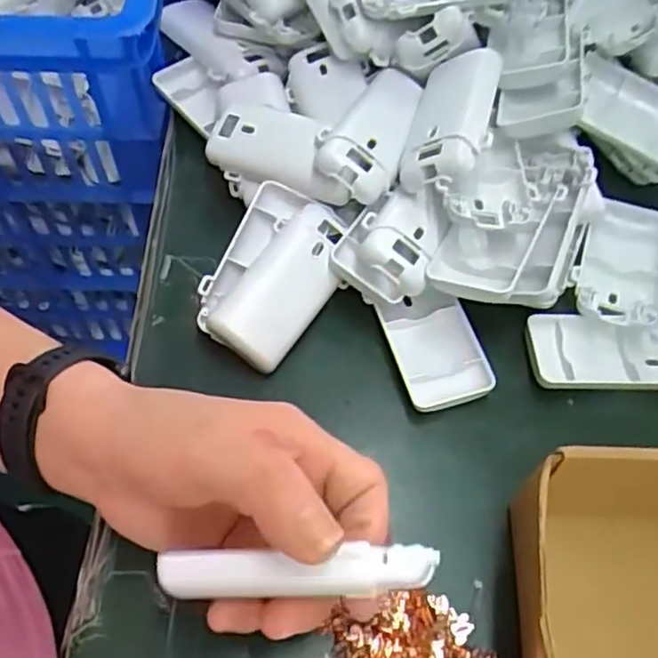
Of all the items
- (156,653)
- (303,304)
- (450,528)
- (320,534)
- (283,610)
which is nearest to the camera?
(320,534)

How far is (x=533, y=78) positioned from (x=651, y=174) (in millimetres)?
95

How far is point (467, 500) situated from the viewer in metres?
0.327

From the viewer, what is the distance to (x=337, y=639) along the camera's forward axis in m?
0.293

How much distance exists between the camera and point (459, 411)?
0.351 metres

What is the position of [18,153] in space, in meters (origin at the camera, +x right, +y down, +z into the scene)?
(-0.227, -0.129, 0.497)

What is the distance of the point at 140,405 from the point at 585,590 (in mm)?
211

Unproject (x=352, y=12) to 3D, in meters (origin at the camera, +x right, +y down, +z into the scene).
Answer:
(0.013, -0.177, 0.381)

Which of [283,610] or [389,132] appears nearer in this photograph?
[283,610]

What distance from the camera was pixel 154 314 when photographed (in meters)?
0.376

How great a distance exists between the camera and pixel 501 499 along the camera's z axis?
32.7cm

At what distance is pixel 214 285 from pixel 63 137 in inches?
7.92

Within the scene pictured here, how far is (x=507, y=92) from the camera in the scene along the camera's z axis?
1.260ft

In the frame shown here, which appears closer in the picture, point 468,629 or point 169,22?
point 468,629

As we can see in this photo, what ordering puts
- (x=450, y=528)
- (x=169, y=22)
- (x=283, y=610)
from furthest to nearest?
1. (x=169, y=22)
2. (x=450, y=528)
3. (x=283, y=610)

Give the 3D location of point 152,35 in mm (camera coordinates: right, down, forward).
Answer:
(-107, -178, 412)

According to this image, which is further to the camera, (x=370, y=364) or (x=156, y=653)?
(x=370, y=364)

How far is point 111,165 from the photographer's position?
0.507m

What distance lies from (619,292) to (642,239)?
0.139ft

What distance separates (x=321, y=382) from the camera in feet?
1.172

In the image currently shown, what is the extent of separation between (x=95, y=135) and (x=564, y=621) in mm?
413

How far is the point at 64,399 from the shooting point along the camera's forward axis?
10.52 inches

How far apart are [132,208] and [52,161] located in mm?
68
